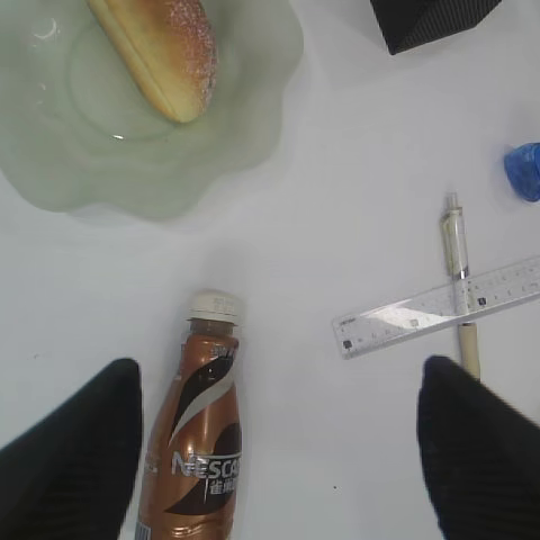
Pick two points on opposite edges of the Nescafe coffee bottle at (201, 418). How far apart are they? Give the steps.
Actual size: about 5.0 cm
Opposite edges: (158, 413), (239, 423)
Size in the image = sqrt((239 - 158)^2 + (423 - 413)^2) = 82 px
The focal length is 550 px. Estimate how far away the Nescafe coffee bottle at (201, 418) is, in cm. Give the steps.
Distance from the camera = focal length * actual size / size in the image = 550 * 5.0 / 82 = 33.5 cm
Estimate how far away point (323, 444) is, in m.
0.39
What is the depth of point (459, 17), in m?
0.38
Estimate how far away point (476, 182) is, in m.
0.41
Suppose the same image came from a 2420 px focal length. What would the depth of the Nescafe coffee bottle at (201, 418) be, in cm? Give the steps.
Distance from the camera = focal length * actual size / size in the image = 2420 * 5.0 / 82 = 147.6 cm
